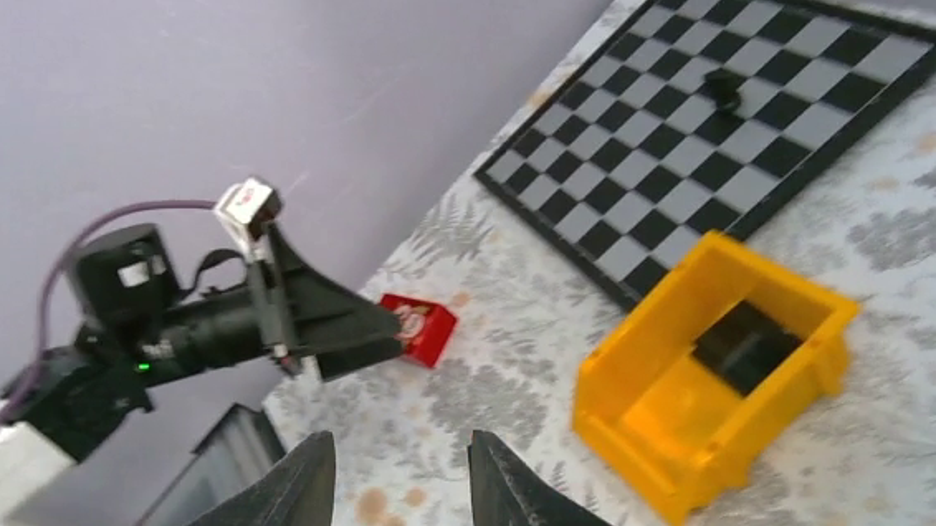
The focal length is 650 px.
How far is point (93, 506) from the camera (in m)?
0.858
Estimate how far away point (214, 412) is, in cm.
87.4
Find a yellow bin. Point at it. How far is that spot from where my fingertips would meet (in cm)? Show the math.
Where the fingertips would meet: at (401, 447), depth ≈ 14.9 cm
Yellow bin: at (683, 435), depth ≈ 49.8 cm
Ahead = object depth − fingertip depth = 49.8 − 14.9 = 34.9 cm
Right of the fingertips ≈ 21.4 cm
Down from the fingertips ≈ 3.8 cm
Distance = √(ahead² + right² + down²) = √(34.9² + 21.4² + 3.8²) = 41.1 cm
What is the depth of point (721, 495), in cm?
46.4
